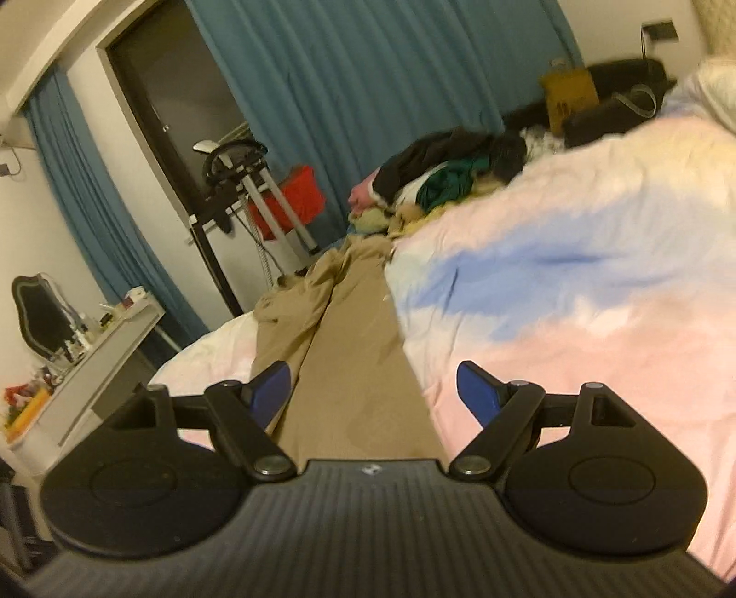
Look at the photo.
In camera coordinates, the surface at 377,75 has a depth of 1.28 m.
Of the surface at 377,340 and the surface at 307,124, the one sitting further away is the surface at 307,124.
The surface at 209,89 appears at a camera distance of 1.61 m.
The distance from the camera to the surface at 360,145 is 1.46 m.
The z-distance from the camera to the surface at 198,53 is 1.48 m.
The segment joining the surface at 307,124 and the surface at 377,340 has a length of 1.37 m.
